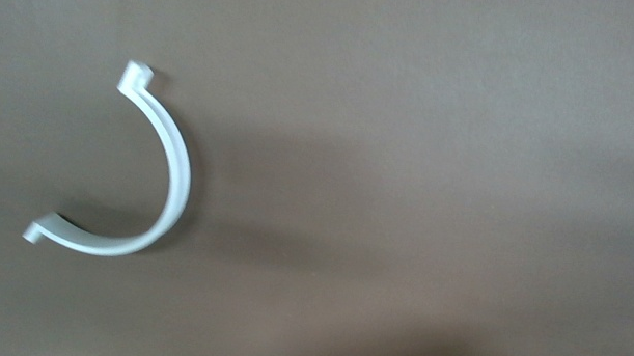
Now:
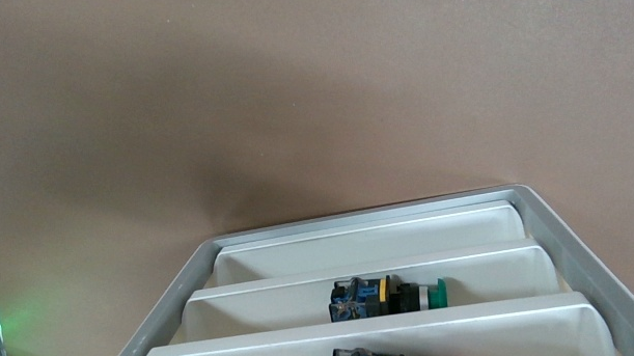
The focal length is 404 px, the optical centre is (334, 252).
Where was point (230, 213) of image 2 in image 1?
out of view
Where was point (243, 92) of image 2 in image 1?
[340, 354]
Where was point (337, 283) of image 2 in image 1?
out of view
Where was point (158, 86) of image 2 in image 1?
[276, 354]
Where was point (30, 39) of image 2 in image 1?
[184, 332]
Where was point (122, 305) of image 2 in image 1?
out of view
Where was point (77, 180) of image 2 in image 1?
out of view
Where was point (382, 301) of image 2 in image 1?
out of view
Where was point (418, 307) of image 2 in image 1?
out of view
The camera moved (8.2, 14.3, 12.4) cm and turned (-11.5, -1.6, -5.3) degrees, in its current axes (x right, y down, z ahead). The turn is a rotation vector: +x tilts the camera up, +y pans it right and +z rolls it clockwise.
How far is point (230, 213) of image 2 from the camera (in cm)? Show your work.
Match in image 1: out of view, so can't triangulate
Depth by eye ≈ 36.3 cm
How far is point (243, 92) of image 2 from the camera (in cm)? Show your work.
Match in image 1: (340, 354)
Lens distortion: small
Corrected for the turn = (340, 354) rotated by (11.5, 1.6, 5.3) degrees = (345, 272)
Disparity in y = 272 − 92 = 180 px
Pixels from centre = 272 − 252 = 20 px
Depth = (focal length × move down − pixels from centre × move ahead) ÷ disparity = (404 × 14.3 − 20 × 12.4) ÷ 180 = (5777.2 − 248) ÷ 180 = 5529.2 ÷ 180 = 30.7 cm
